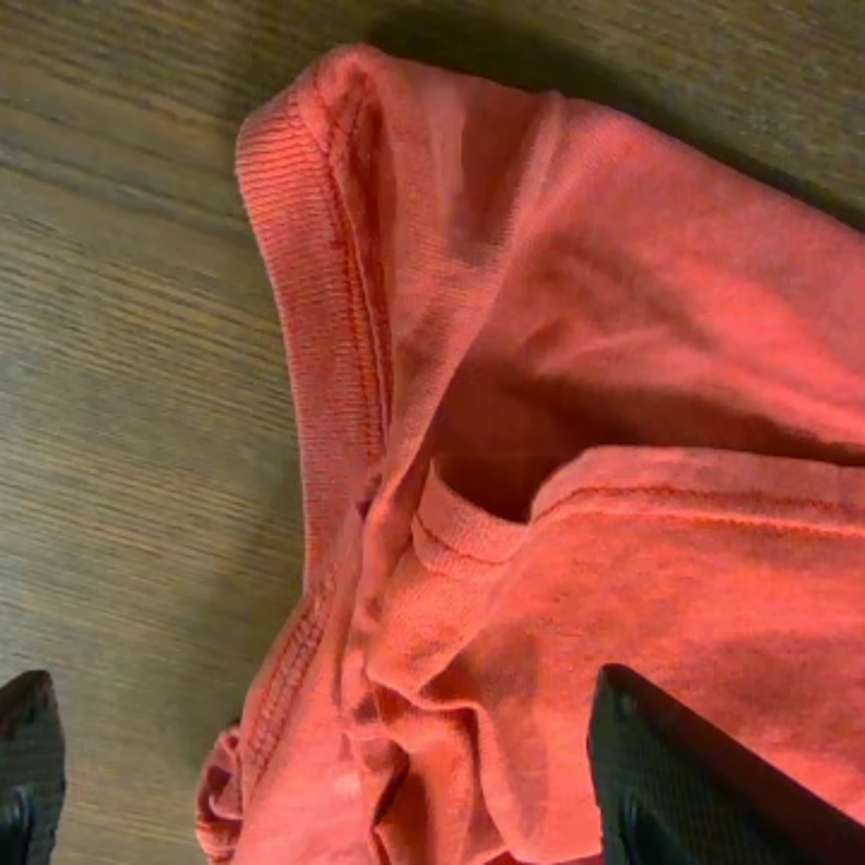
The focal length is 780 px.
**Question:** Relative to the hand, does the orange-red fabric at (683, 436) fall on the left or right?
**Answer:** right

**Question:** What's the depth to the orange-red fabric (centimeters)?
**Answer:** 16.9 cm

